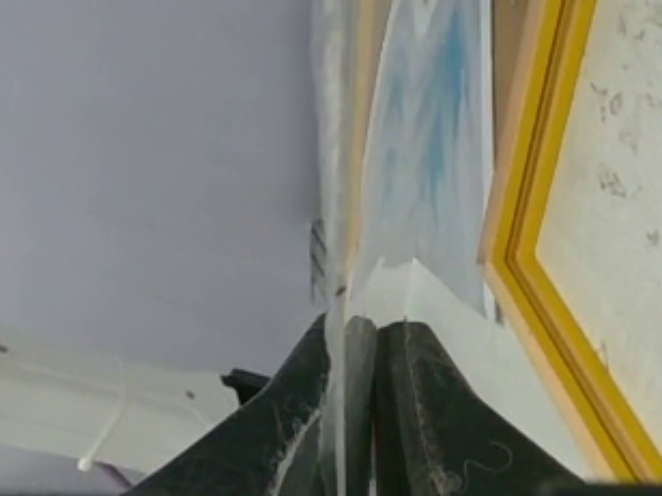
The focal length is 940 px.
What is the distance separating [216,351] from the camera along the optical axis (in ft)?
3.115

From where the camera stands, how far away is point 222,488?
0.079 meters

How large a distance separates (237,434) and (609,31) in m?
0.312

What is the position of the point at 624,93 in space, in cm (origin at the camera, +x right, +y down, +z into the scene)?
(11.5, -6.0, 35.6)

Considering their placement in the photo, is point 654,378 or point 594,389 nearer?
point 654,378

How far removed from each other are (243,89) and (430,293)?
320mm

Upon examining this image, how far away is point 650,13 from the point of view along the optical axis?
0.334 metres

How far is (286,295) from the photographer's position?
94.6cm

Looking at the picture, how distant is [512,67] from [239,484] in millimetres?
389

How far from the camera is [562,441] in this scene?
1.478ft

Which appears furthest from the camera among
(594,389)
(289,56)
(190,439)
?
(289,56)

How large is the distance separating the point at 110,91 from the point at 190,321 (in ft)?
0.797

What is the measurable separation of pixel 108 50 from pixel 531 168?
483mm

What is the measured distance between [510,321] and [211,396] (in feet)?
0.752

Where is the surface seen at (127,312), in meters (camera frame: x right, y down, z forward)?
(-0.192, 0.061, 0.907)

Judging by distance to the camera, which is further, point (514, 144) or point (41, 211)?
point (41, 211)

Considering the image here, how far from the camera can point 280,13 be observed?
0.821m

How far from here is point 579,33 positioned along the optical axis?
1.236 feet

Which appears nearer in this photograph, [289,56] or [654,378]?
[654,378]

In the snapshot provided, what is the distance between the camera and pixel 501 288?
1.513 ft

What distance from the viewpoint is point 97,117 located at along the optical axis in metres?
0.818

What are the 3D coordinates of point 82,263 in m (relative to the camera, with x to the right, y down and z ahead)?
(-0.226, 0.013, 0.872)

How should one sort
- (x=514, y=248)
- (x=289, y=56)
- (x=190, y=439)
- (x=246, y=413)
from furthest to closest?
(x=289, y=56) → (x=190, y=439) → (x=514, y=248) → (x=246, y=413)
